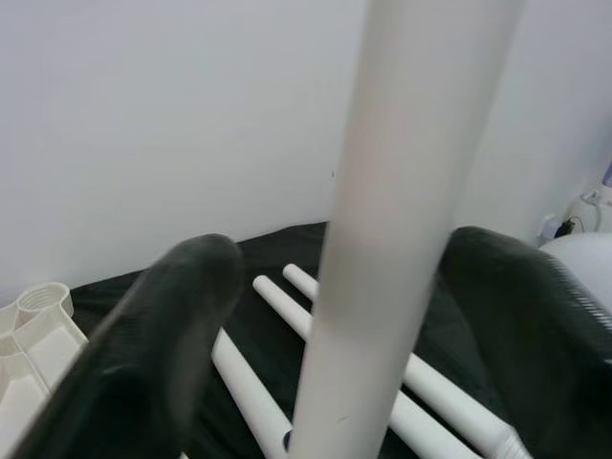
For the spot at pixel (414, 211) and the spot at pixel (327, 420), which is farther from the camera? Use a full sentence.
Of the pair the spot at pixel (414, 211) and the spot at pixel (327, 420), the one farther out is the spot at pixel (327, 420).
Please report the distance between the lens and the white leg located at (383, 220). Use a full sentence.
Judging by eye, the white leg located at (383, 220) is 84 millimetres from the camera.
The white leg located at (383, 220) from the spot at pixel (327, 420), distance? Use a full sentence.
Going straight from the white leg located at (383, 220) to the spot at pixel (327, 420) covers 61 millimetres.
